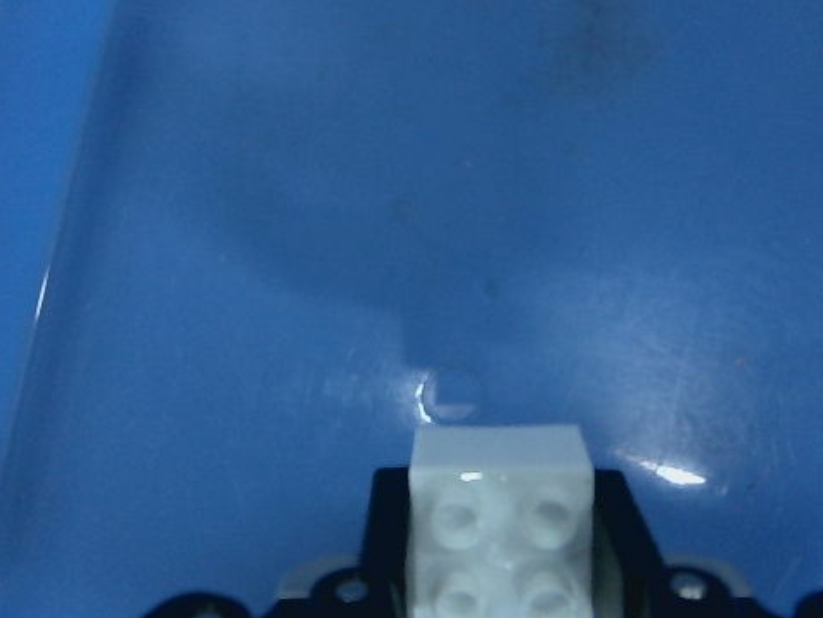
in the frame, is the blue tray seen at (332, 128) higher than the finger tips Yes.
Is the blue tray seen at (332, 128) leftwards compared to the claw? Yes
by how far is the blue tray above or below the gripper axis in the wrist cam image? Around 7.6 cm up, I think.
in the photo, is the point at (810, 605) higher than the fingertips No.
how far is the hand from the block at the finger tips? About 2.9 cm straight-line.
